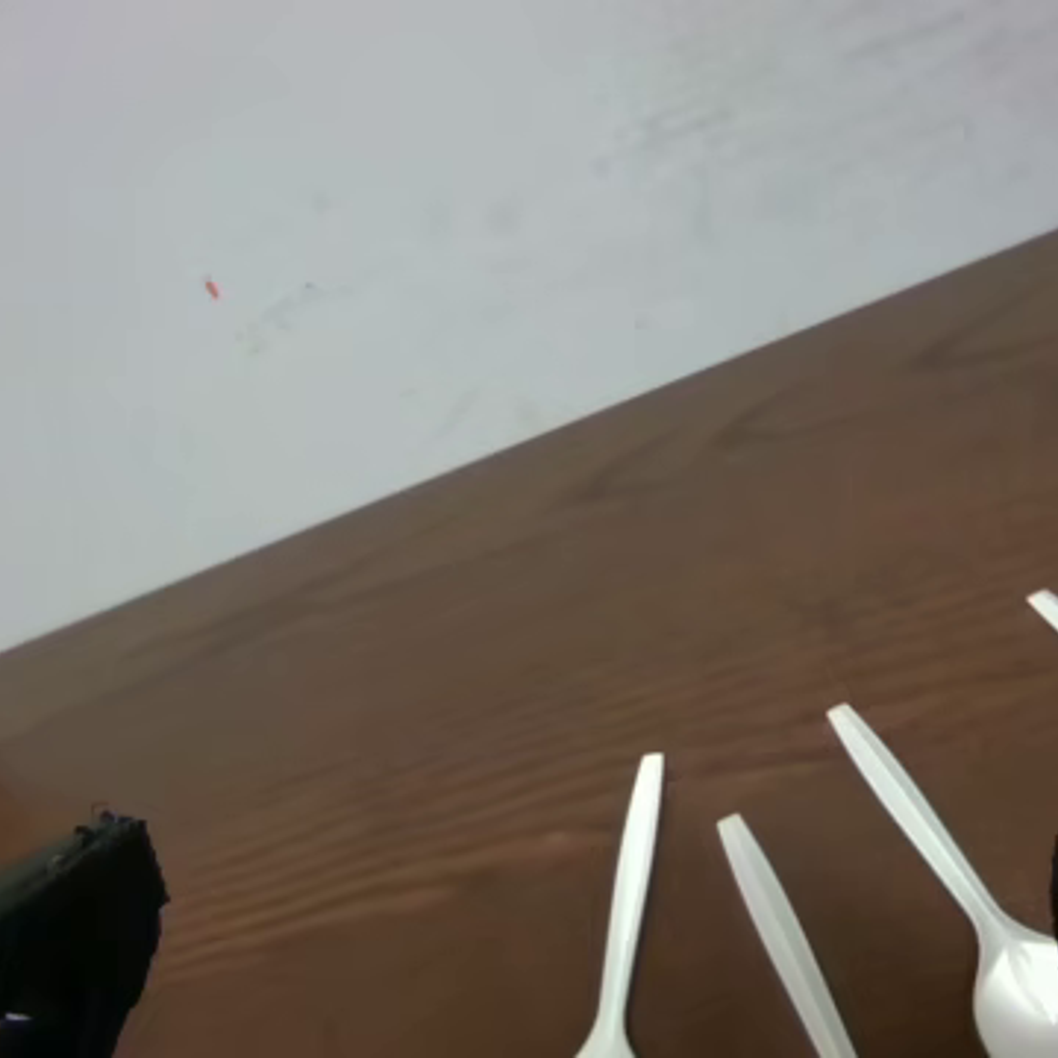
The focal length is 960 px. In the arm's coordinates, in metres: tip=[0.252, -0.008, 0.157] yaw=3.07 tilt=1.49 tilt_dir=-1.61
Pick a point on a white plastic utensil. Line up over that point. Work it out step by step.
White plastic utensil: pixel (774, 915)
Spot straight below the gripper: below the image
Error right in the image ≈ -0.007 m
Error up in the image ≈ 0.114 m
Image right, in the arm's axes = (cos(yaw), sin(yaw)) = (cos(3.07), sin(3.07)) = (-0.997, 0.072)
Image up, in the arm's axes = (-sin(yaw), cos(yaw)) = (-0.072, -0.997)
Move = error right × image right + error up × image up = -0.007 × (-0.997, 0.072) + 0.114 × (-0.072, -0.997) = (-0.001, -0.114) m
New position = tip + move = (0.252, -0.008) + (-0.001, -0.114) = (0.251, -0.122) m
Distance to move = √((-0.001)² + (-0.114)²) = 0.114 m
Lined up before the move (within 0.02 m)? 0.114 ≥ 0.02, so no
